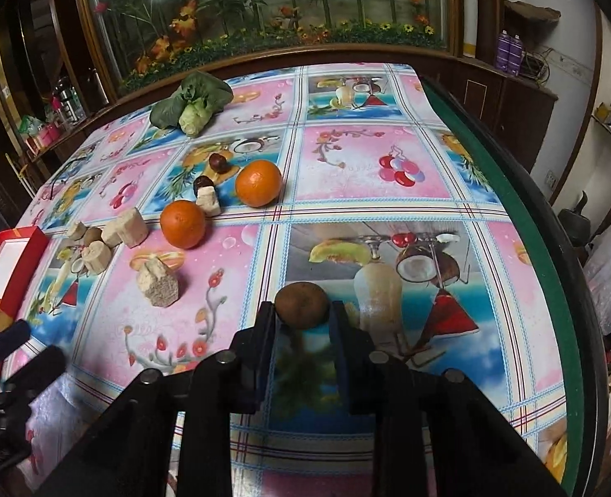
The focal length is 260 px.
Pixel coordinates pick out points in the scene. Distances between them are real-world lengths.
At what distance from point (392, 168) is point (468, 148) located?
110 mm

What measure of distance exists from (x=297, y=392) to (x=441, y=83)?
1.281 m

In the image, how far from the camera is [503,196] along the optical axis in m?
0.169

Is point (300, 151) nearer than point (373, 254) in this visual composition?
No

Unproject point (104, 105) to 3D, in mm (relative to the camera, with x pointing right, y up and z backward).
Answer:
(-1213, 866, -993)

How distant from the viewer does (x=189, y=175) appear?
9.00 inches

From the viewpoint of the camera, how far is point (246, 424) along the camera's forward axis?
0.096m

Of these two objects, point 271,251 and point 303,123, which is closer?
point 271,251

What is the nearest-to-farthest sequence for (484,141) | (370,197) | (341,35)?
(370,197), (484,141), (341,35)

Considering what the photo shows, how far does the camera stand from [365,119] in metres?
0.265

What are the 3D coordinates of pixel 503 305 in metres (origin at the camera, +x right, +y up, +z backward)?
(0.118, -0.034, -0.115)

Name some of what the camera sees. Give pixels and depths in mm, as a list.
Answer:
- leafy green vegetable [192, 100]: 280 mm
- brown kiwi [301, 305]: 113 mm
- patterned tablecloth [386, 172]: 197 mm

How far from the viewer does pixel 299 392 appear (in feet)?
0.346

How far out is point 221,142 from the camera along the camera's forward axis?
26.5 cm

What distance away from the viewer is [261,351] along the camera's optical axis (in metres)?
0.077

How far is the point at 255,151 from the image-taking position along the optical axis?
24.1 cm

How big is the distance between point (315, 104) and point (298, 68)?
0.385ft

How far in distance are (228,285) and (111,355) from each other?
9.7 centimetres
